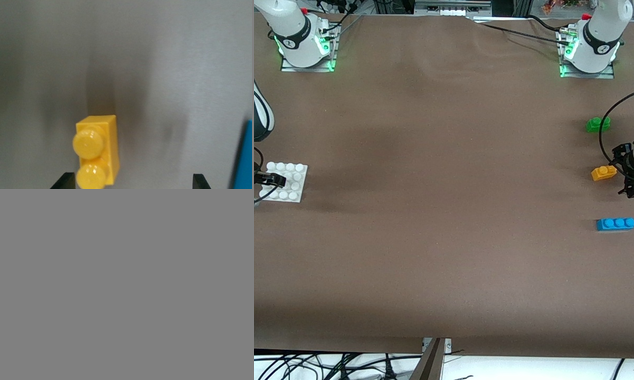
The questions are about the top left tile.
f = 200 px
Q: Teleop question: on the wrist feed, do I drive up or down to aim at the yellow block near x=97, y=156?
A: Head up to aim at the yellow block near x=97, y=156.
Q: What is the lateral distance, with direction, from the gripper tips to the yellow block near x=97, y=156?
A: Should be 3.3 cm to the left.
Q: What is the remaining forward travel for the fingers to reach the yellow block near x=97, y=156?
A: 1.1 cm forward.
